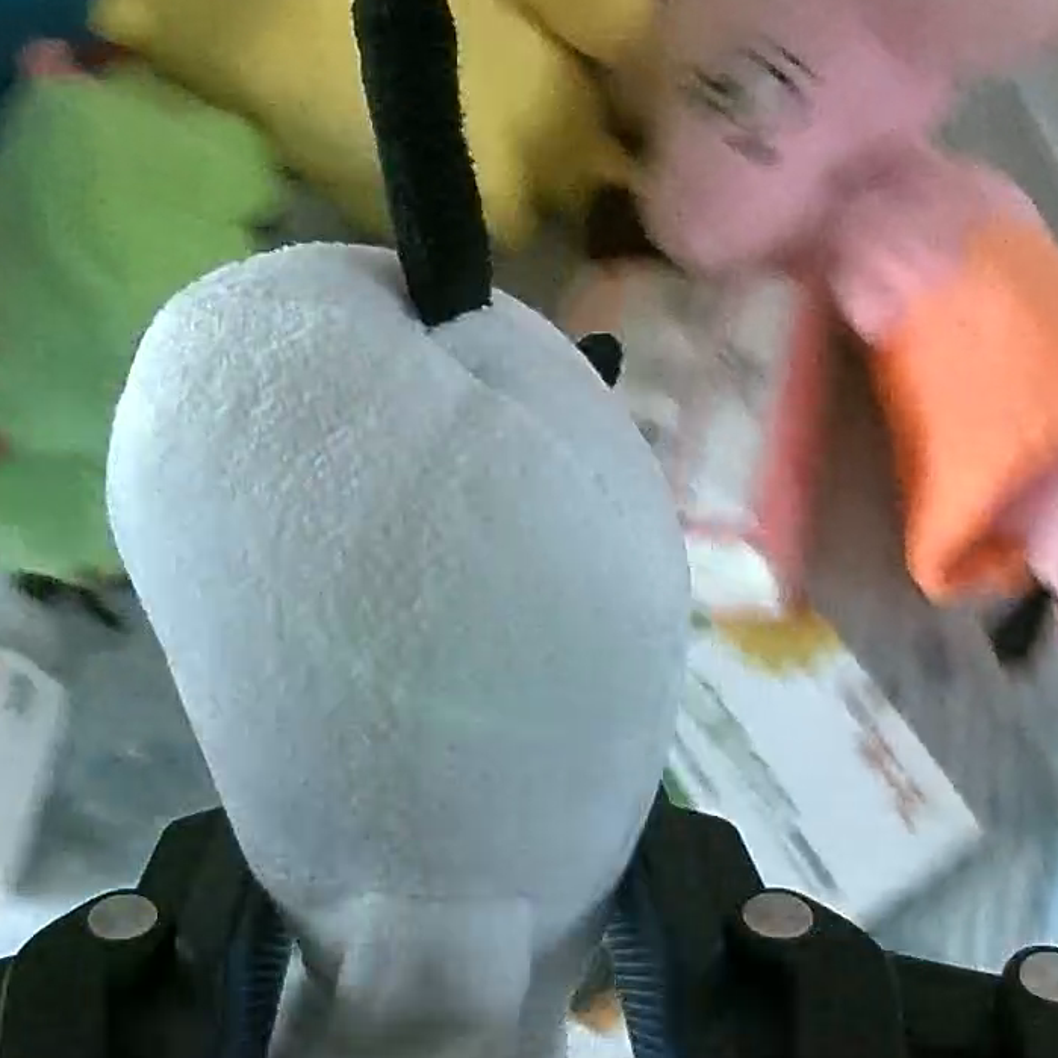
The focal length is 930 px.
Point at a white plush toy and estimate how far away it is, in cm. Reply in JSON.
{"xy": [395, 581], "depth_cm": 7.9}
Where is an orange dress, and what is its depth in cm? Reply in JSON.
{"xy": [1029, 398], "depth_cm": 23.1}
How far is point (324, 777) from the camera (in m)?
0.083
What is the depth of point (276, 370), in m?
0.079
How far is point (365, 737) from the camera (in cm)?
8.1
